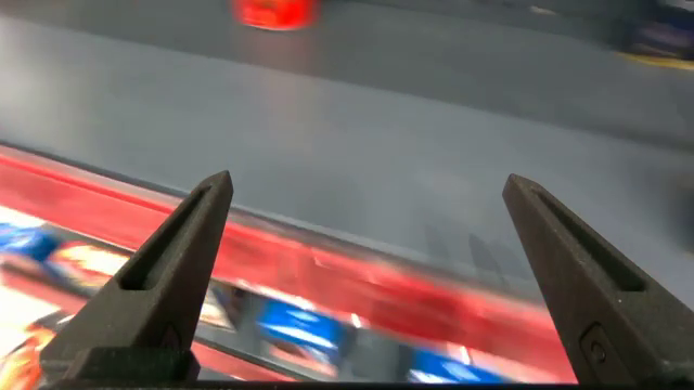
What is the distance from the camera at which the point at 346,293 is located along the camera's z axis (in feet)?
0.638

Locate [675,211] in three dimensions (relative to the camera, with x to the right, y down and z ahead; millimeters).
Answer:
(182, 10, 196)

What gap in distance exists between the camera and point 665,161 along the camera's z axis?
22.0 centimetres

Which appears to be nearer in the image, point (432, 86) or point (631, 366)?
point (631, 366)

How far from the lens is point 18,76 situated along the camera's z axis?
27.0 centimetres

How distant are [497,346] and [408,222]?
0.250 ft

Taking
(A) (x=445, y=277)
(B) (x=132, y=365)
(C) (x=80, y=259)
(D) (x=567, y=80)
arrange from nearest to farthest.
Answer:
(B) (x=132, y=365)
(A) (x=445, y=277)
(D) (x=567, y=80)
(C) (x=80, y=259)

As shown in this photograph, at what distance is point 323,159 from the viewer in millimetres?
219

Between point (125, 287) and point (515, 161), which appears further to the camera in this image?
point (515, 161)

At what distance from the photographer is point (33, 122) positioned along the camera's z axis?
235 mm

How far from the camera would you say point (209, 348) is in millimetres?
528

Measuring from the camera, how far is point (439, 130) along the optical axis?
0.776 ft

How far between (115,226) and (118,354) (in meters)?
0.193

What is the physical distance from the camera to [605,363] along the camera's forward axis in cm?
7.6

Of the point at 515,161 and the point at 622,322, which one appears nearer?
the point at 622,322

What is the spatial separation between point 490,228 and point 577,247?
10.1 centimetres

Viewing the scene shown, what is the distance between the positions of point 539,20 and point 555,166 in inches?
7.70

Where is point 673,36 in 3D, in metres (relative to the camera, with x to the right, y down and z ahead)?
(0.270, -0.129, 0.293)

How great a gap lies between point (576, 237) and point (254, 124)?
0.651 ft

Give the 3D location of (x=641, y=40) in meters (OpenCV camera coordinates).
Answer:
(0.250, -0.129, 0.300)

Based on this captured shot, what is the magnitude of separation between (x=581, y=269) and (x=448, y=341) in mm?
121

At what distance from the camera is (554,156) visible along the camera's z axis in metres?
0.222

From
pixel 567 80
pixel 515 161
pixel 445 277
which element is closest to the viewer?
pixel 445 277
